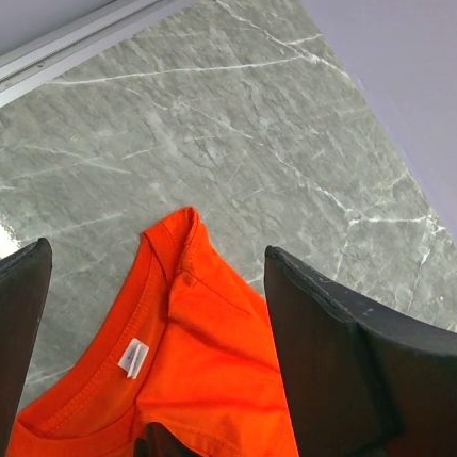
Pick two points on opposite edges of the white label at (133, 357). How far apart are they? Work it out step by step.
Physical span ≈ 2.5 cm
Edge pixels: (127, 371), (141, 342)
Span in pixels = √((141 − 127)² + (371 − 342)²) = 32 px
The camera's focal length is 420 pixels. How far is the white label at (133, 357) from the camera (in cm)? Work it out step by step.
Distance from the camera = focal length × physical span / span in pixels = 420 × 2.5 / 32 = 32.8 cm
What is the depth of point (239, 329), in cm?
37.8
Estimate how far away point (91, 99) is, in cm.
38.0
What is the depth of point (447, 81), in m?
0.503
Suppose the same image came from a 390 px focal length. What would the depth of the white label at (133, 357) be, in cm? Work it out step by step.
Distance from the camera = focal length × physical span / span in pixels = 390 × 2.5 / 32 = 30.5 cm
